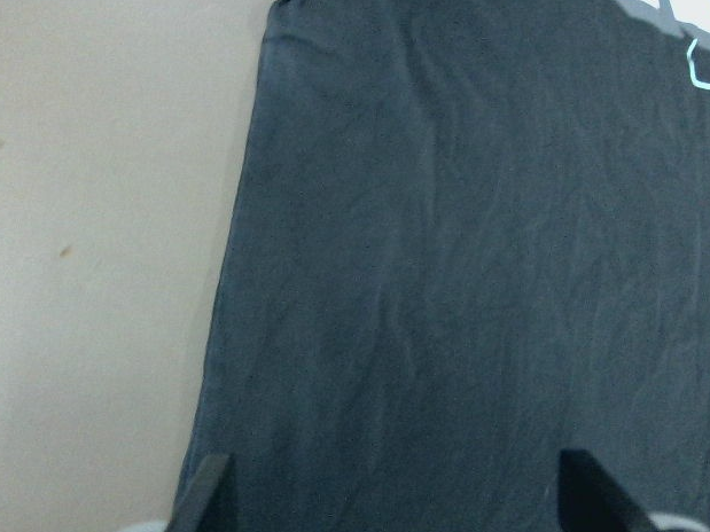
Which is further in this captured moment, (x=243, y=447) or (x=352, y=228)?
(x=352, y=228)

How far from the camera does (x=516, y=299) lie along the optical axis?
0.298 m

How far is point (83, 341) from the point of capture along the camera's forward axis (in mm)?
208

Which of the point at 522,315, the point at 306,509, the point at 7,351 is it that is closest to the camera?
the point at 7,351

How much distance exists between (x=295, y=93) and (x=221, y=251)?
0.099m

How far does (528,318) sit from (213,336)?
0.171 meters

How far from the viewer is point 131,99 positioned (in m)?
0.245

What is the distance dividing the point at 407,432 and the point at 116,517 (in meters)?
0.124

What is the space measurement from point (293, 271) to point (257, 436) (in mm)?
75

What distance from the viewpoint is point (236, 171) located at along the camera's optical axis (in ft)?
0.844

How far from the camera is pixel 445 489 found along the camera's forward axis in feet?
0.806

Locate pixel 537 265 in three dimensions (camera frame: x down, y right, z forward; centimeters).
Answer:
(0.0, 10.6, 31.1)

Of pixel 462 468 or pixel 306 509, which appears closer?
pixel 306 509

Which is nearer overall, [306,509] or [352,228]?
[306,509]

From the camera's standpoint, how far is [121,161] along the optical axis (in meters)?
0.235

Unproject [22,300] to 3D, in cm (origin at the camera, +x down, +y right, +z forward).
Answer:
(1.4, -12.8, 20.5)

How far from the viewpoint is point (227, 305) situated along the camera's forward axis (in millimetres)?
235

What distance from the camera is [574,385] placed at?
0.293 m

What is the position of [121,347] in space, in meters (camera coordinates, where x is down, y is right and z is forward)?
(0.033, -0.093, 0.212)

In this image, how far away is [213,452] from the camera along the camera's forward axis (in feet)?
0.700

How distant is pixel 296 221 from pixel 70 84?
117 millimetres

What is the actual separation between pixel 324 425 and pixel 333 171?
0.128m

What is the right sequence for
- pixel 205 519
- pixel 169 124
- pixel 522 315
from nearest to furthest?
pixel 205 519, pixel 169 124, pixel 522 315
